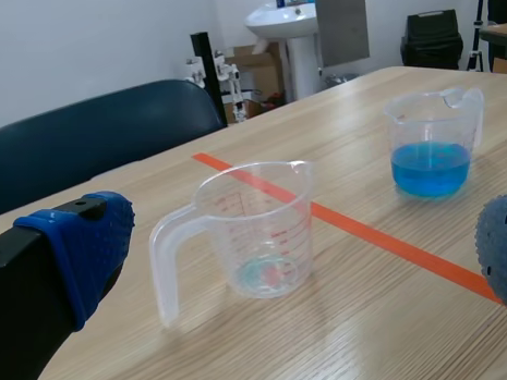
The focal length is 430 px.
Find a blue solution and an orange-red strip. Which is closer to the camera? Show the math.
Blue solution: pixel (429, 168), depth ≈ 41.8 cm
Orange-red strip: pixel (455, 273), depth ≈ 33.6 cm
Depths: 33.6 < 41.8
Closer to the camera: orange-red strip
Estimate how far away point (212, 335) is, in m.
0.32
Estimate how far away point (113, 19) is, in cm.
206.1
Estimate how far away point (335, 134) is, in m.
0.64
